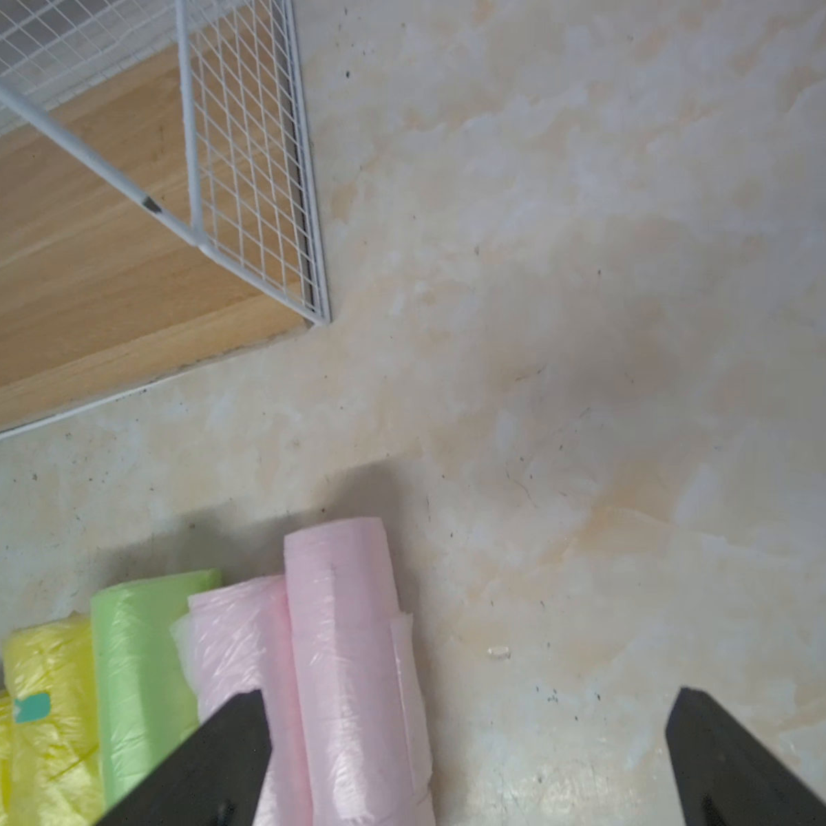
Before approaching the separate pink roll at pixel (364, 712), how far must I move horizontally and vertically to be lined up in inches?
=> Getting the TCP in line with the separate pink roll at pixel (364, 712) takes 1.7 in to the left and 3.1 in down.
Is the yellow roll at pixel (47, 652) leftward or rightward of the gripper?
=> The yellow roll at pixel (47, 652) lies to the gripper's left.
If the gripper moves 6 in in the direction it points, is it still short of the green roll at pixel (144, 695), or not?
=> nope
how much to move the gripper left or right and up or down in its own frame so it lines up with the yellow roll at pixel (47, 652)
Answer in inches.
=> To center the yellow roll at pixel (47, 652) on the tool axis, the gripper moves 7.5 in to the left and 3.3 in down.
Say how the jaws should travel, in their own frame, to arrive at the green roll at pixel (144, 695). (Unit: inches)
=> The hand-frame displacement from the fingertips to the green roll at pixel (144, 695) is 5.5 in to the left, 3.5 in down and 2.5 in forward.
